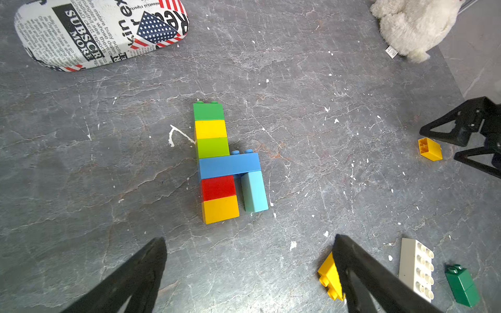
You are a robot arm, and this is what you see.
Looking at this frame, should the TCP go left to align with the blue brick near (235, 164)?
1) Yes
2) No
1
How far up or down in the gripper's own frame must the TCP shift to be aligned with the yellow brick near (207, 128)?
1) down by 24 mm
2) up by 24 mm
2
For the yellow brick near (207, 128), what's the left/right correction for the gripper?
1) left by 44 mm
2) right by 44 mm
1
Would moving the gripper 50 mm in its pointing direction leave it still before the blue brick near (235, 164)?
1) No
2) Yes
2
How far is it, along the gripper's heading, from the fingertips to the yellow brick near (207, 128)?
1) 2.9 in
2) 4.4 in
2
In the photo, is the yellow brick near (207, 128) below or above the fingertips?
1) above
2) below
1
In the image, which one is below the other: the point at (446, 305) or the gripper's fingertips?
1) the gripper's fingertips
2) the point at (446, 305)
2
